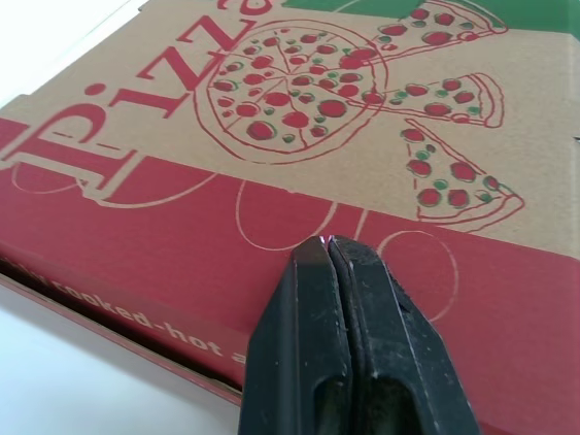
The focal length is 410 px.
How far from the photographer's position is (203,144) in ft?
0.466

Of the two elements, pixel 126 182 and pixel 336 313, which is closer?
pixel 336 313

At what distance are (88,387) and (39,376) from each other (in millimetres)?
19

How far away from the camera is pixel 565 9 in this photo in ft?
0.561

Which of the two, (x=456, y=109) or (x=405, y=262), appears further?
(x=456, y=109)

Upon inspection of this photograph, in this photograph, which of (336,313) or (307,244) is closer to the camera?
(336,313)

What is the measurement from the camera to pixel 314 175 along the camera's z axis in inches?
4.96

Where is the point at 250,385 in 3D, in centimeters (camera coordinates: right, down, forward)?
(-0.6, 2.4, 6.1)

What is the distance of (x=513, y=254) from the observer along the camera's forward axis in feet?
0.335

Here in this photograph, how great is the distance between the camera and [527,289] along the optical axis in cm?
9.6

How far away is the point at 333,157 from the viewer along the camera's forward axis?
0.130 metres

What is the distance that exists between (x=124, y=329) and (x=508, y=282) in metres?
0.115

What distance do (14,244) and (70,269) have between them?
0.077 ft

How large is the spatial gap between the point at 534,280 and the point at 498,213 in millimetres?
21

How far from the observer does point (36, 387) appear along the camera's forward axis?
0.151 metres

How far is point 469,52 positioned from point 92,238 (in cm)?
15.0

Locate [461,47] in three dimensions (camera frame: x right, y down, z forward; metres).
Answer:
(0.068, -0.067, 0.162)

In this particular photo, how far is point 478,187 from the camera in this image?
0.381ft

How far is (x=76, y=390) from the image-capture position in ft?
0.496

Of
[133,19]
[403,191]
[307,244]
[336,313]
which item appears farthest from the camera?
[133,19]

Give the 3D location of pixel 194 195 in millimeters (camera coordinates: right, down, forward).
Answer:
(-29, -7, 127)

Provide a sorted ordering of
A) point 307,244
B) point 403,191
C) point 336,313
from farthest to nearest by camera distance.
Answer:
point 403,191 > point 307,244 > point 336,313

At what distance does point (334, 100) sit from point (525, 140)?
0.064 metres
